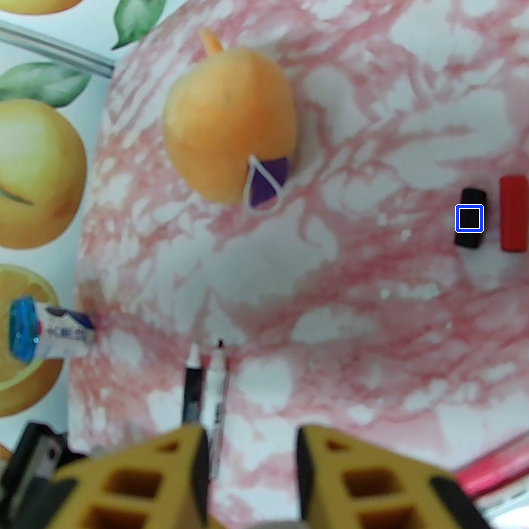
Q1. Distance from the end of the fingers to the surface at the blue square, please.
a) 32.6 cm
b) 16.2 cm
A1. b)

